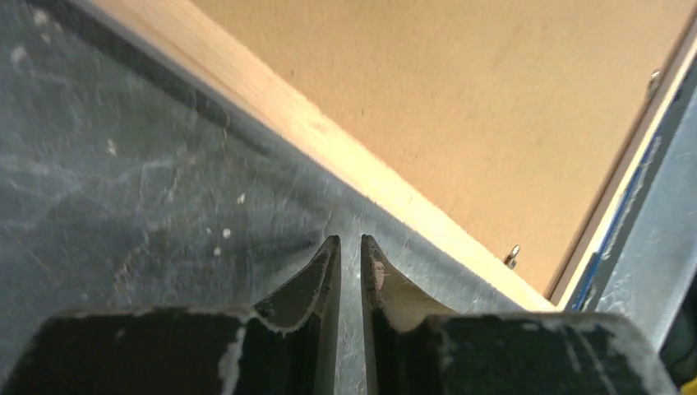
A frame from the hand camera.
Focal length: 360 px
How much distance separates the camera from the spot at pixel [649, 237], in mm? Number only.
430

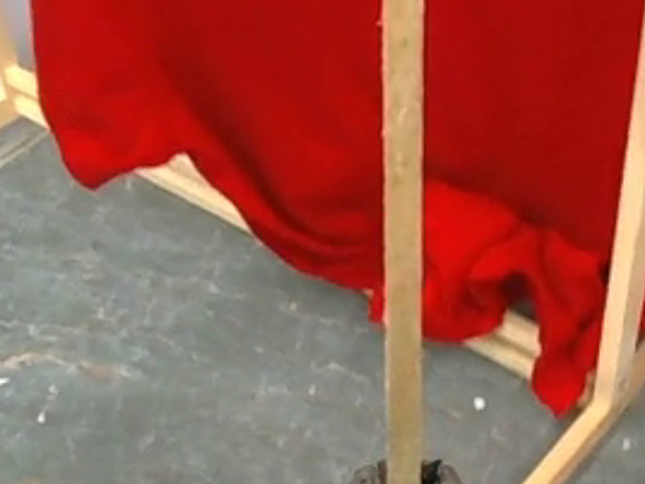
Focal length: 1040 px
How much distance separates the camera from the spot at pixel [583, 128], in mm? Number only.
577

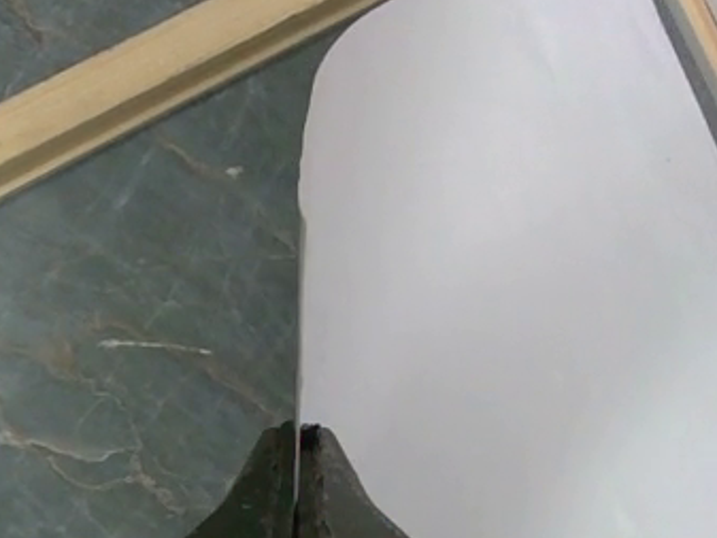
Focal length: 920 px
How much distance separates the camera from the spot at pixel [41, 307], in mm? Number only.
265

